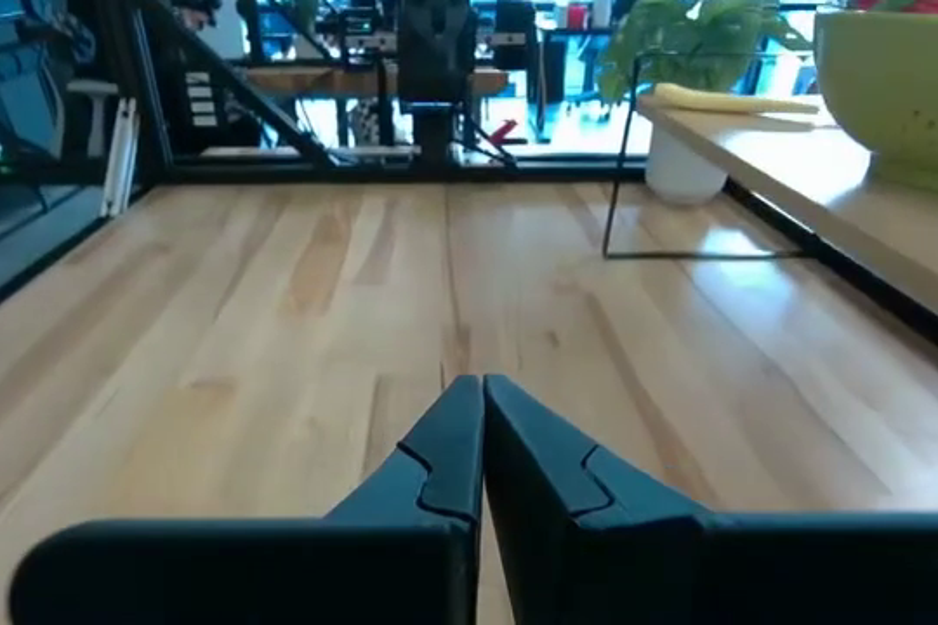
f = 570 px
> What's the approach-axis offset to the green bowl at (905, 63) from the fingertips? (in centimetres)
Roughly 14.4 centimetres.
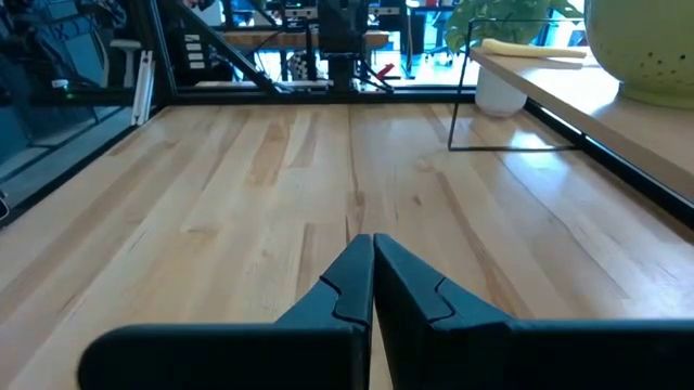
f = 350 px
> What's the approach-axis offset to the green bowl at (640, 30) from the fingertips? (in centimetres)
Roughly 14.3 centimetres.
